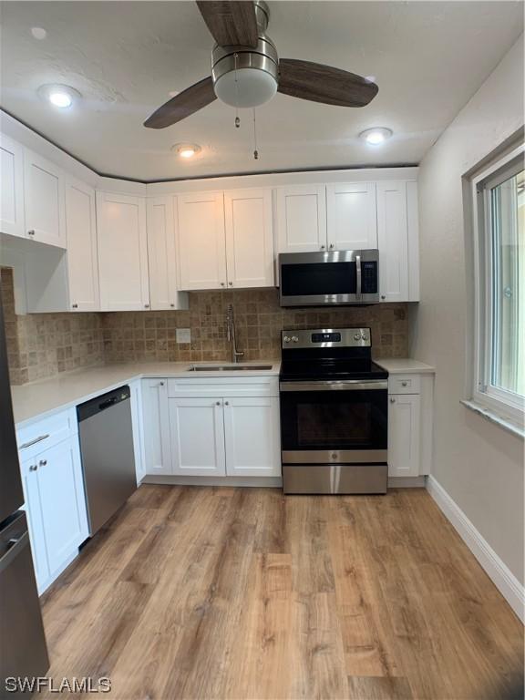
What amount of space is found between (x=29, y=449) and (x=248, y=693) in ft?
4.17

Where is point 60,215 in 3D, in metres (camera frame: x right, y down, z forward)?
(-1.29, -0.86, 2.28)

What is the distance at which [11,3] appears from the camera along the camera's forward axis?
1.18m

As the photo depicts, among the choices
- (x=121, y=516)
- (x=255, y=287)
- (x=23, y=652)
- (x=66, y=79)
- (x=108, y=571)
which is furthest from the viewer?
(x=255, y=287)

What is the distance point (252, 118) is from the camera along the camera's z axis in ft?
6.10

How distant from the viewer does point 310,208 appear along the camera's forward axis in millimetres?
2652

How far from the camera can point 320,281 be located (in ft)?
8.42

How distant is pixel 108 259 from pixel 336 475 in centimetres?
231

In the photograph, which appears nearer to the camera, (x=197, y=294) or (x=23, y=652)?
(x=23, y=652)

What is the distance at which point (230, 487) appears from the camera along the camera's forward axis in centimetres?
269

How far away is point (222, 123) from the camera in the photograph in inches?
75.2

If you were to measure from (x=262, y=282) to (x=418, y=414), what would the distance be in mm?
1474

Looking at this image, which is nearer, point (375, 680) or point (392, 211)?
point (375, 680)

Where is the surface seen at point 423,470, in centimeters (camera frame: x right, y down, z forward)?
(113, 85, 251)

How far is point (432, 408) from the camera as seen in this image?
2.44 meters

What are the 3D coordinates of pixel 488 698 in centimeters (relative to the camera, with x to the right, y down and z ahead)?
(75, 115, 118)

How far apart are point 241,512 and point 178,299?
165 centimetres

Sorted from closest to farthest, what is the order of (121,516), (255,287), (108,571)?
(108,571) < (121,516) < (255,287)

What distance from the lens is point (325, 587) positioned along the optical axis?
1.67 m

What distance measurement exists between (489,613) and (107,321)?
127 inches

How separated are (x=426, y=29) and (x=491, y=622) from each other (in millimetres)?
2341

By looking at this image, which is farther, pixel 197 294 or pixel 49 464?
pixel 197 294

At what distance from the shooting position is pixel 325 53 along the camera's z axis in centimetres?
145
